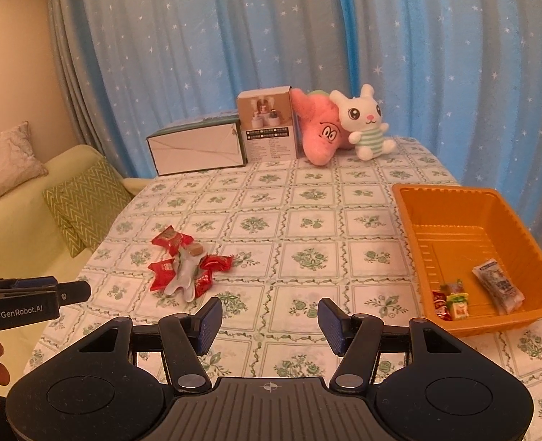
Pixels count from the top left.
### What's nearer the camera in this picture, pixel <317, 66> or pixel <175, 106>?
pixel <317, 66>

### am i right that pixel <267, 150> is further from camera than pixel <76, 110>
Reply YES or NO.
NO.

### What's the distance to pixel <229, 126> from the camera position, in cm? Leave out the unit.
64.1

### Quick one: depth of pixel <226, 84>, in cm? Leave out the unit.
93.3

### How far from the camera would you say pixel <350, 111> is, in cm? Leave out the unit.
58.1

